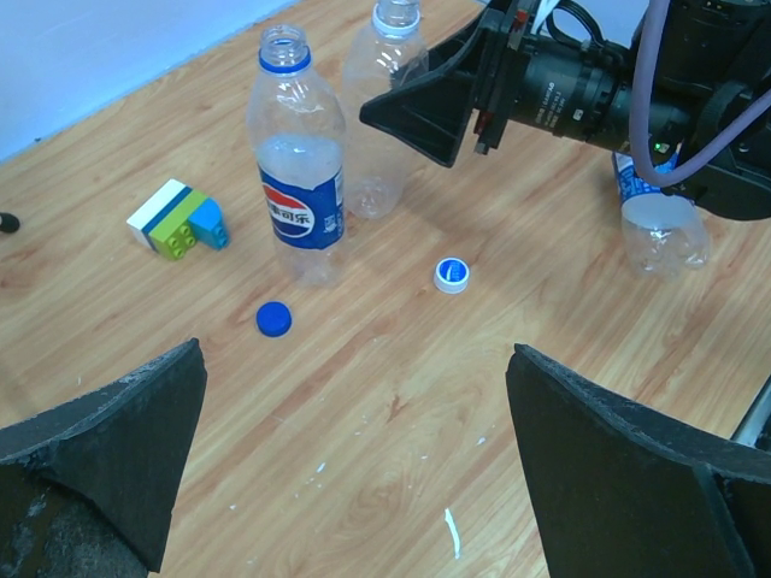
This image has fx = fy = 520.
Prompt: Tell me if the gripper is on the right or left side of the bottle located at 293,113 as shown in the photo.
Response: right

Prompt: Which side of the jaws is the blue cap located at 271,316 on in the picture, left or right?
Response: left

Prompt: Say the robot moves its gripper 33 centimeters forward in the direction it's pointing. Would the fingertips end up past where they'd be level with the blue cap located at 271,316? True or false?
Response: true

